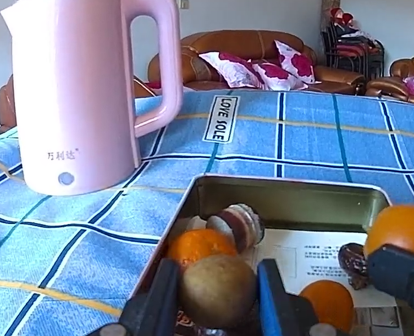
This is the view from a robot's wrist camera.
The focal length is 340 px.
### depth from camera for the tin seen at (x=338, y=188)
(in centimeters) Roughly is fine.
Around 24 centimeters.

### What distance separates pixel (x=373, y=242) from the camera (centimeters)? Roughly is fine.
Somewhere near 12 centimeters.

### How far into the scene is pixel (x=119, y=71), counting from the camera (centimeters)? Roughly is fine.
Its depth is about 33 centimeters.

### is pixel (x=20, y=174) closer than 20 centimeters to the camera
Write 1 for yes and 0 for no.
0

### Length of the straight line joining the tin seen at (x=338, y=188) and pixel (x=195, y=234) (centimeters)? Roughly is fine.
Estimated: 12 centimeters.

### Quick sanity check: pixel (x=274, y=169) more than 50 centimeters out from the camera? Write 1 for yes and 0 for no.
0

